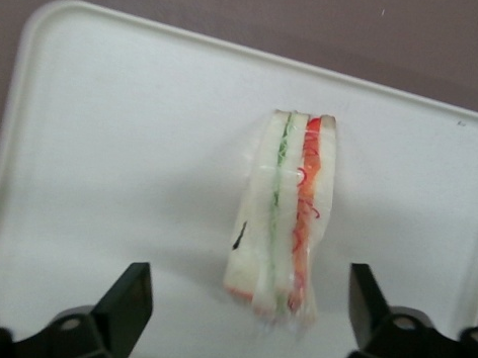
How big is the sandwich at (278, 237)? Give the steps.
True size: about 14.6 cm
Edge pixels: (266, 319), (297, 112)
Size in the image = sqrt((297 - 266)^2 + (319 - 112)^2) = 209 px
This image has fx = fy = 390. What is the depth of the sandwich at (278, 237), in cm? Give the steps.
Distance from the camera = focal length * true size / size in the image = 390 * 14.6 / 209 = 27.2 cm
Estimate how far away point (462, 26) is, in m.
0.305
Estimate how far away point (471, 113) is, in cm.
30.8
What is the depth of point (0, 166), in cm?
28.4
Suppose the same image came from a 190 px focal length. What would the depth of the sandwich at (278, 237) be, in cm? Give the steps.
Distance from the camera = focal length * true size / size in the image = 190 * 14.6 / 209 = 13.3 cm
